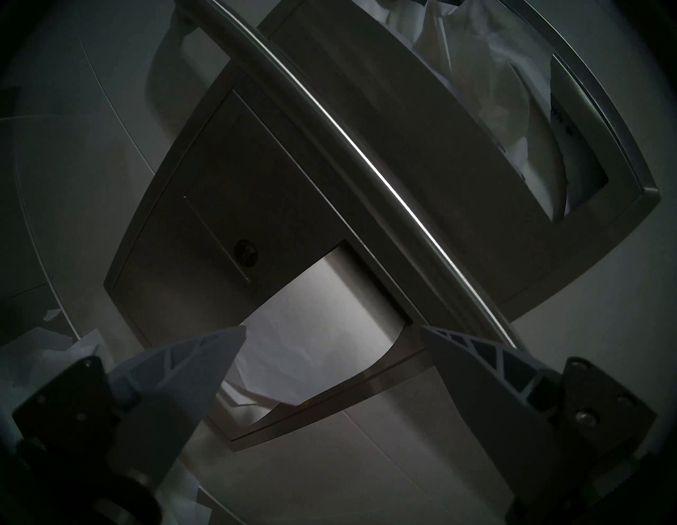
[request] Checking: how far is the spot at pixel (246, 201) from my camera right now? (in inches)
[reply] Around 12.4 in.
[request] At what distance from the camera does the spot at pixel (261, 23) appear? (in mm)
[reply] Around 252 mm.
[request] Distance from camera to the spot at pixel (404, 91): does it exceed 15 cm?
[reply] Yes.
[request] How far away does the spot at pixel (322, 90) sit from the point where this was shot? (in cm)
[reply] Around 25.7 cm.
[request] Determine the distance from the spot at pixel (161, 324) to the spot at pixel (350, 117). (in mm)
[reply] Around 454 mm.
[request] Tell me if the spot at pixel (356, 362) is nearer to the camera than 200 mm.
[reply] No.
